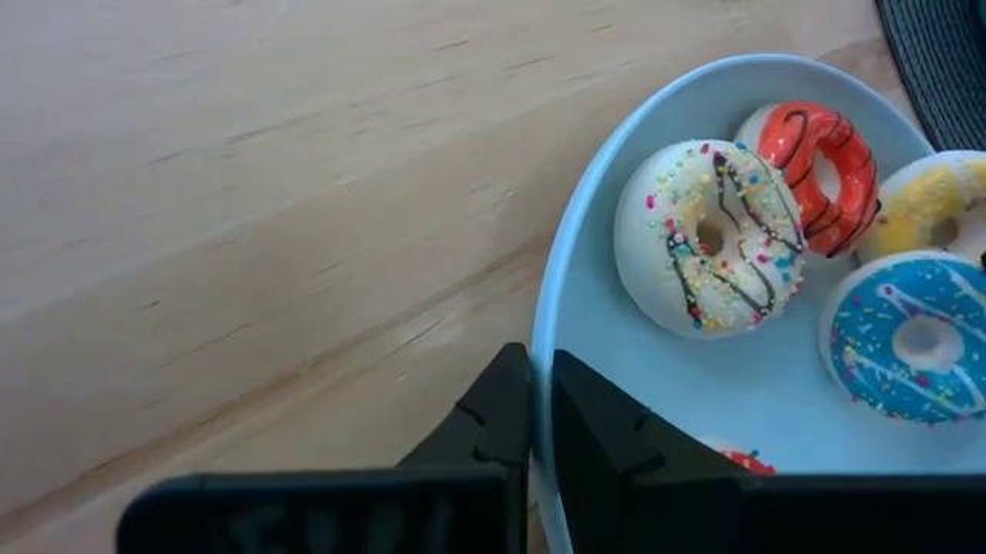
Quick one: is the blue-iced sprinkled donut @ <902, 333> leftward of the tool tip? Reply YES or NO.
NO
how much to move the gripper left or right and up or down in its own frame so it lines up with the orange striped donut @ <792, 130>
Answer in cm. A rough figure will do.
Go 7 cm right and 5 cm up.
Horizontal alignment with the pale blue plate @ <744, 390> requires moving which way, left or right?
Right!
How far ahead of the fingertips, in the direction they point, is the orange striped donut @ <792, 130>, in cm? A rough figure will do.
About 4 cm along the axis.
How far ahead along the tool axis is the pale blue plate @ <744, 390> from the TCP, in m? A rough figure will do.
Roughly 0.02 m ahead of the tips.
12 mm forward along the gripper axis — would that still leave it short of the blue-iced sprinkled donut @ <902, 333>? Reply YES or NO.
YES
